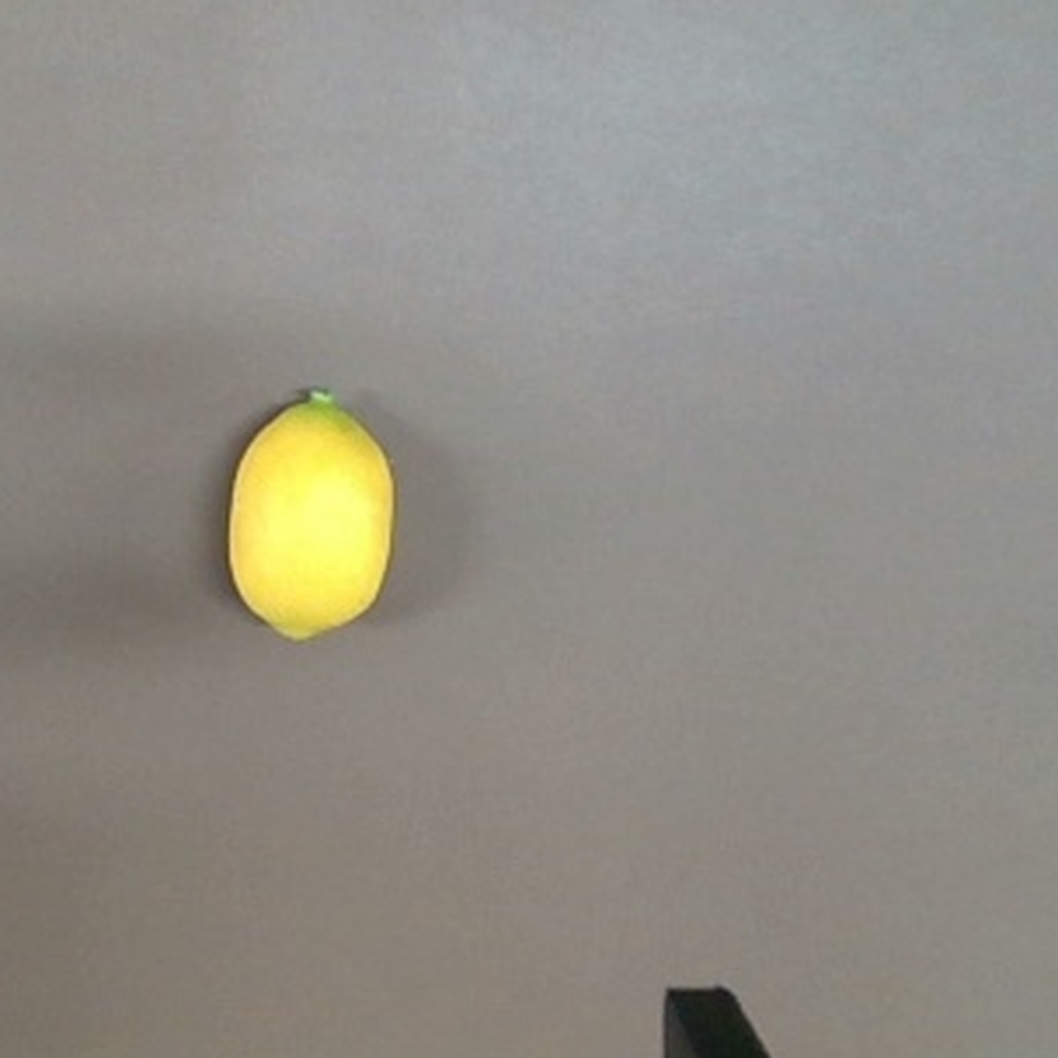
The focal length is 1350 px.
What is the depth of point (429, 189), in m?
0.509
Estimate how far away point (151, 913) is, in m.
0.577
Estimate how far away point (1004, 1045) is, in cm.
58.1
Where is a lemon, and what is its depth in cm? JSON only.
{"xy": [308, 513], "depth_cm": 47.6}
